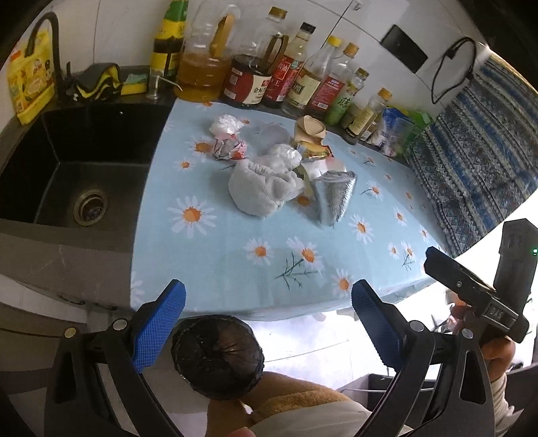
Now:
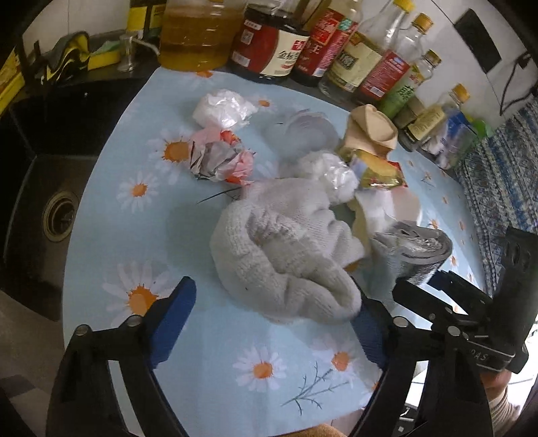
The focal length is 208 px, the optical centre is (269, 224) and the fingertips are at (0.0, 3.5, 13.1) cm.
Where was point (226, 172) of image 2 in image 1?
[234, 152]
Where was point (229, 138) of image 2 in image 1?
[234, 137]
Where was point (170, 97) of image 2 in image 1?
[192, 118]
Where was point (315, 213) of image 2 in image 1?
[278, 167]
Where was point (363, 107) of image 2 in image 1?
[303, 117]
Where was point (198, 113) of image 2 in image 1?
[213, 127]
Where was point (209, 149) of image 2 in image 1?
[225, 142]
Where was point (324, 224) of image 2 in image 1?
[283, 171]
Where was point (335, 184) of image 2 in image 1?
[288, 158]
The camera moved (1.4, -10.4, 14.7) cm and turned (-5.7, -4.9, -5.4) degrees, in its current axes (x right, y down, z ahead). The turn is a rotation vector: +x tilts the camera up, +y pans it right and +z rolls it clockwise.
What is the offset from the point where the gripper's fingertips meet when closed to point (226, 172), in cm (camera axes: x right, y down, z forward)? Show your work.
In image 1: (234, 152)
Lens distortion: too large to triangulate
Depth ≈ 13.9 cm
Right of the camera ≈ -3.0 cm
Down from the camera ≈ -3.6 cm
From the fingertips = (right, down, depth) - fingertips = (-3.0, -3.6, 13.9) - (0.0, 3.5, 13.1) = (-3.0, -7.1, 0.8) cm
Between the fingers? no
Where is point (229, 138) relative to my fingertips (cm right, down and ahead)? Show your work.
In image 1: (234, 137)
Lens distortion: small
With the camera's turn undone = (234, 137) rotated by (5.7, 4.9, 5.4) degrees = (260, 110)
Parallax in x = 260 - 229 = 31 px
Pixels from centre = 260 - 269 = -9 px
Depth = (focal length × move right - pixels from centre × move ahead) / parallax = (208 × 1.4 - (-9) × 14.7) / 31 = (291.2 - (-132.3)) / 31 = 423.5 / 31 = 13.7 cm
Right of the camera ≈ -2.8 cm
Down from the camera ≈ -6.0 cm
From the fingertips = (right, down, depth) - fingertips = (-2.8, -6.0, 13.7) - (0.0, 3.5, 13.1) = (-2.8, -9.5, 0.6) cm
Between the fingers? no
